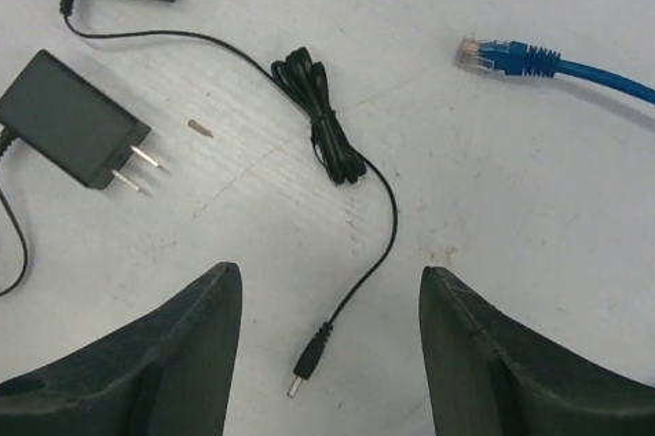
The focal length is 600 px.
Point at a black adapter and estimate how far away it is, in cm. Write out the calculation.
Position in the image: (55, 112)
Edges: (14, 81), (123, 163)
Size in the image = √((123 − 14)² + (163 − 81)²) = 136 px
Real size ≈ 5.2 cm
Depth = focal length × real size / size in the image = 600 × 5.2 / 136 = 22.9 cm
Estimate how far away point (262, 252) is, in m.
0.266
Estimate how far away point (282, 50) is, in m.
0.268
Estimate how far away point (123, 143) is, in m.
0.239
